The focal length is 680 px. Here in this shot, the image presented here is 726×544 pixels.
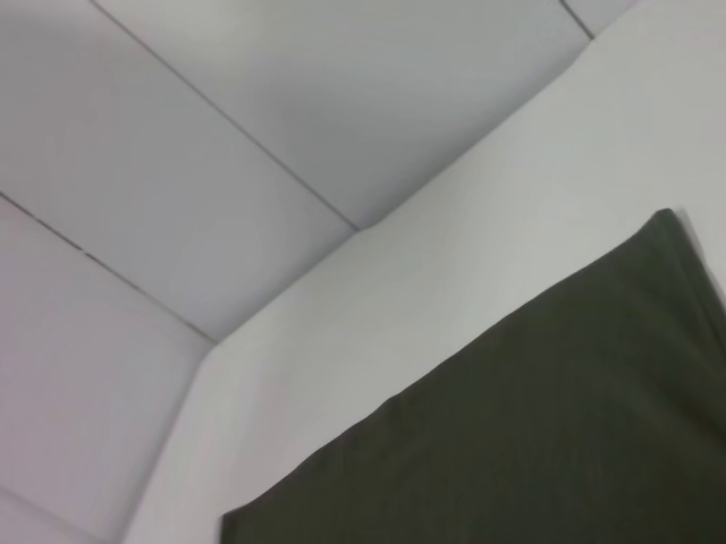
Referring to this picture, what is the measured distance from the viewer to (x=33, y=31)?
851 mm

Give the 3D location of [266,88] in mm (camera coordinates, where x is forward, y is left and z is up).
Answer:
(863, 130, 232)

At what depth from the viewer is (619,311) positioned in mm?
471

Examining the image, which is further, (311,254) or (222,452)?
(311,254)

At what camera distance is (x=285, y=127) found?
898 mm

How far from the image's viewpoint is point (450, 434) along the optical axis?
20.89 inches

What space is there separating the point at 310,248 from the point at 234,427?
29.1 cm

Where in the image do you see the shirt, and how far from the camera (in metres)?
(533, 431), 0.464 metres

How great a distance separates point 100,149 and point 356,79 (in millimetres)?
381

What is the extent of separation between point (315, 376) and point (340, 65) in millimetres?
373

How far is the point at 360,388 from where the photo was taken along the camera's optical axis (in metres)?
0.693

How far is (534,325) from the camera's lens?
1.753ft

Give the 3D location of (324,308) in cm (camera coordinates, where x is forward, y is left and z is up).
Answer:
(90.9, 6.0, -4.6)

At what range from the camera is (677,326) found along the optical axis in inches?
16.64

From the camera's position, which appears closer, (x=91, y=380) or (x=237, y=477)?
(x=237, y=477)

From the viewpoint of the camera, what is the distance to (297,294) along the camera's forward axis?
1037mm

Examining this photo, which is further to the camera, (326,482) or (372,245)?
(372,245)

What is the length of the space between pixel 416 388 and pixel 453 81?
0.400m
